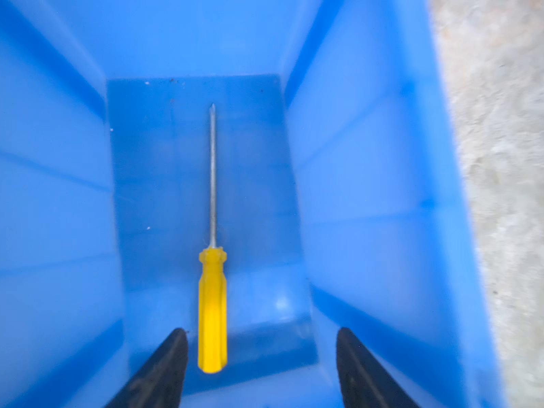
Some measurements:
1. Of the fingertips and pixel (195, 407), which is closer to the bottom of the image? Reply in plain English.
Pixel (195, 407) is closer to the bottom edge than the fingertips.
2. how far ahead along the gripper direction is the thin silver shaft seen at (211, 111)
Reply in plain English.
I'd say 11.5 cm.
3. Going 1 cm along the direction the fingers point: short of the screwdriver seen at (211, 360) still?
Yes
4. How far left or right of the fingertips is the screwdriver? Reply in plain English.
For the screwdriver: 3.1 cm to the left.
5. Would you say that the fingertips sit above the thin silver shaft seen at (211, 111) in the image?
No.
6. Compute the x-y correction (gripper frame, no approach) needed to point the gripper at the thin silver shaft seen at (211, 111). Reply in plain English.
Shift 3.8 cm to the left and 7.0 cm up.
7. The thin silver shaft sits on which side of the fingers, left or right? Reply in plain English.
Left, no doubt.
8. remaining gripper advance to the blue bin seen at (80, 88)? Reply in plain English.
I'd say 8.4 cm.
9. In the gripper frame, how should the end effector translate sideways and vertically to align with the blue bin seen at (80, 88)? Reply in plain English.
To line the gripper up with the blue bin seen at (80, 88) in its own frame, it should move 10.6 cm to the left and 8.5 cm up.
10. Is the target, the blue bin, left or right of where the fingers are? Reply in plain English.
Left, that's it.
